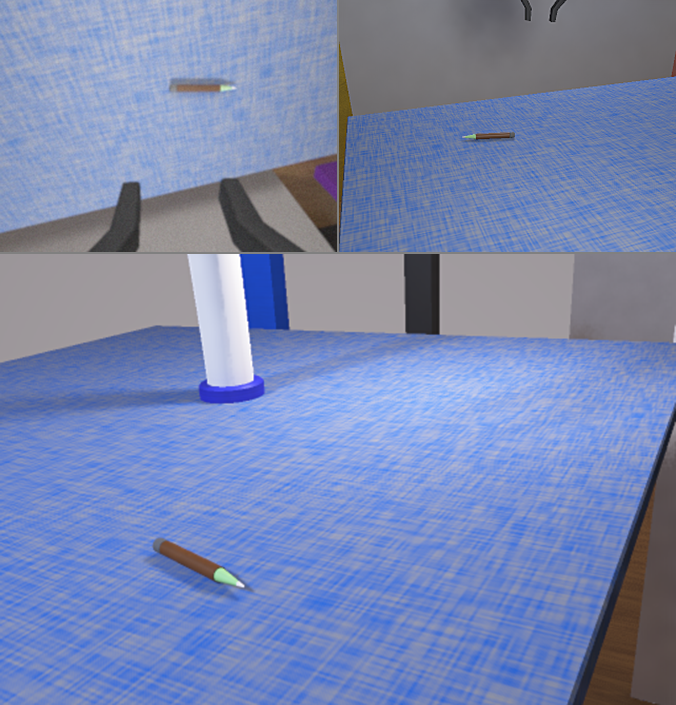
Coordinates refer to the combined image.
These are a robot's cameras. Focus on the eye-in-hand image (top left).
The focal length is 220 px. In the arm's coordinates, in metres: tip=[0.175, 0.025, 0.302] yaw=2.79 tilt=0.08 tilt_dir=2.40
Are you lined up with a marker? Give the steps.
Marker: at (198, 88)
Going straight down, the gripper lands at: (147, 49)
Error right in the image ≈ 0.071 m
Error up in the image ≈ -0.056 m
Image right, in the arm's axes = (cos(yaw), sin(yaw)) = (cos(2.79), sin(2.79)) = (-0.939, 0.344)
Image up, in the arm's axes = (-sin(yaw), cos(yaw)) = (-0.344, -0.939)
Move = error right × image right + error up × image up = 0.071 × (-0.939, 0.344) + (-0.056) × (-0.344, -0.939) = (-0.047, 0.077) m
New position = tip + move = (0.175, 0.025) + (-0.047, 0.077) = (0.128, 0.102) m
Length of the move = √((-0.047)² + 0.077²) = 0.090 m
Lined up (within 0.02 m)? 0.090 ≥ 0.02, so no
